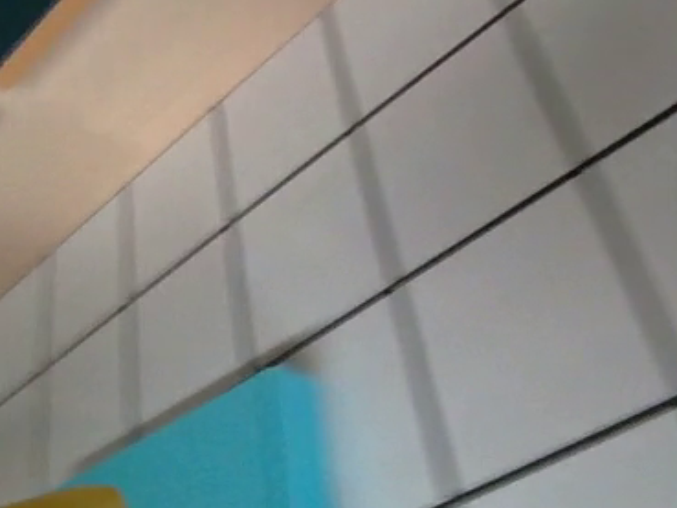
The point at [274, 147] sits 43 centimetres from the camera.
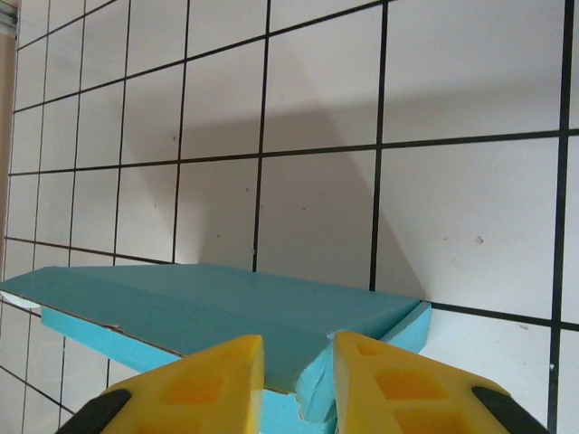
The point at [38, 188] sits 51 centimetres from the camera.
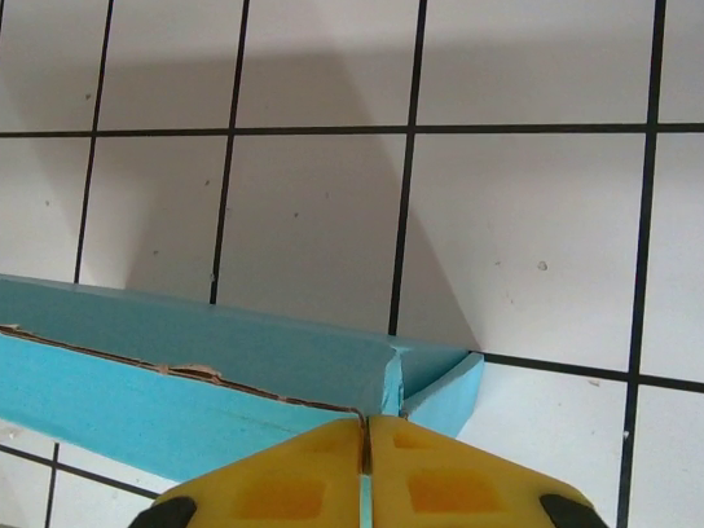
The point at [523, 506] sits 6 centimetres from the camera.
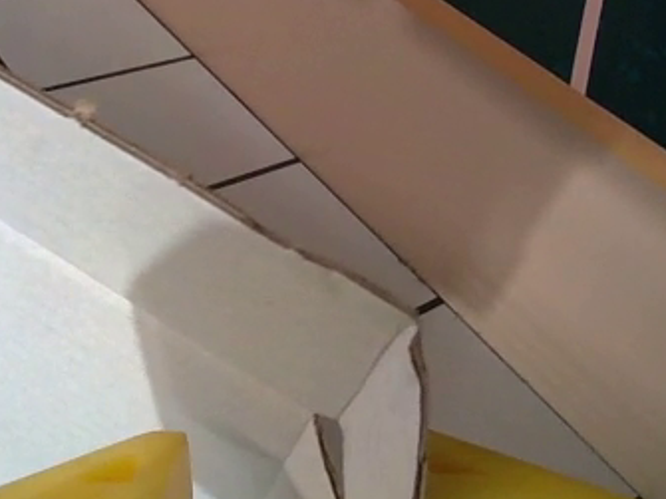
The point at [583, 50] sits 24 centimetres from the camera.
